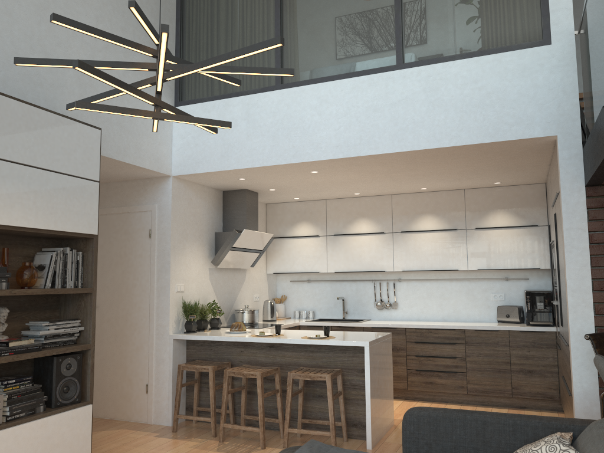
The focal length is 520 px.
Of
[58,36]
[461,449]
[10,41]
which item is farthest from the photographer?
[58,36]

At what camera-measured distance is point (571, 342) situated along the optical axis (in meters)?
3.71

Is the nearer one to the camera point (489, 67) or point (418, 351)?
point (489, 67)

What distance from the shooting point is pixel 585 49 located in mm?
3703

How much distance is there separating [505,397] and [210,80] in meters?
4.48

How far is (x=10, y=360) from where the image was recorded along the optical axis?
10.2ft

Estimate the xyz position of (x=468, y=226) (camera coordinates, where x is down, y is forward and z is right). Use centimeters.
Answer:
(0, 605, 193)

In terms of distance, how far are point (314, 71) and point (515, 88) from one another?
1727 mm

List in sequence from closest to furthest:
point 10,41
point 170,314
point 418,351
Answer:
point 10,41
point 170,314
point 418,351

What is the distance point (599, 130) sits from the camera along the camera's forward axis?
298 cm

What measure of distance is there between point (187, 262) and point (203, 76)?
1.88 meters

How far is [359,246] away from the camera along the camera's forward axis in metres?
6.54

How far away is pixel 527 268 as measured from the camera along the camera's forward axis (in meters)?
5.76

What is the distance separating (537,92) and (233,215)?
3.39m

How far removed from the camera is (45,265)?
3.53 m

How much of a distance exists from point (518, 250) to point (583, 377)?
2.34 metres

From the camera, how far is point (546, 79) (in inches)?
155

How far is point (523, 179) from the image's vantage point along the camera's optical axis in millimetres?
5538

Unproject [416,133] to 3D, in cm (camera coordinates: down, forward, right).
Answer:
(-76, 428, 93)

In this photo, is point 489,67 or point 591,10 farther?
point 489,67

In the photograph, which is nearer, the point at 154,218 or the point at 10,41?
the point at 10,41

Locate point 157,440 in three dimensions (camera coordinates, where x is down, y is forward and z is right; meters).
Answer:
(1.84, 4.49, -1.24)

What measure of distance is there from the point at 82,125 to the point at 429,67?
273 centimetres
